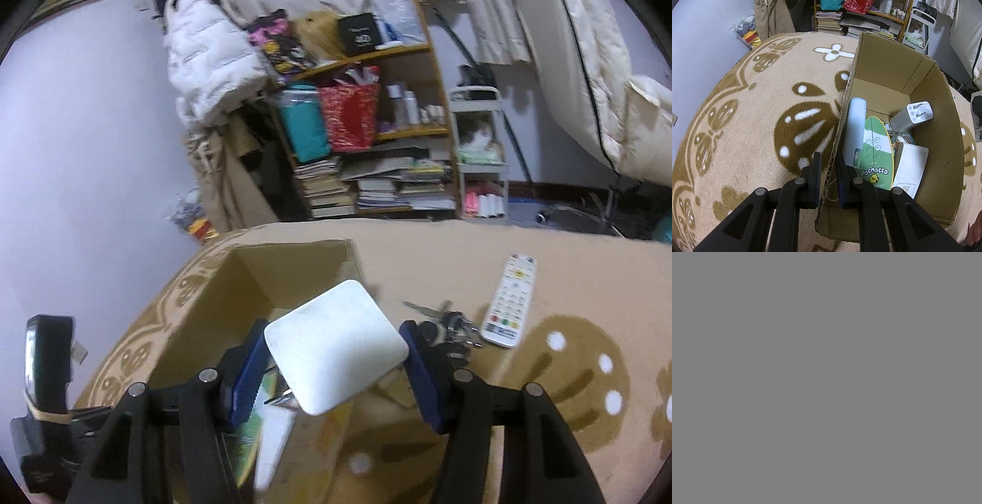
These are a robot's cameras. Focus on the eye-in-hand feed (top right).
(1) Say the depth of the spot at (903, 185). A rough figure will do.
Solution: approximately 14 cm
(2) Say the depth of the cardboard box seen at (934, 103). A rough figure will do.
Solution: approximately 15 cm
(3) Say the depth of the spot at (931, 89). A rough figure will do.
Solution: approximately 16 cm
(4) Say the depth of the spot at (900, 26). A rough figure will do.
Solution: approximately 61 cm
